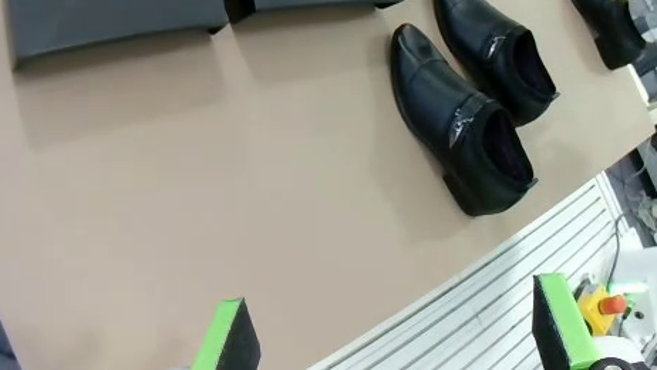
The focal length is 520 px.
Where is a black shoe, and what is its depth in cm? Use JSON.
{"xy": [464, 128], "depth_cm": 60.6}
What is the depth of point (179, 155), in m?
0.48
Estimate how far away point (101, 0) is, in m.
0.41
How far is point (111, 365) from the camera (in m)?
0.38
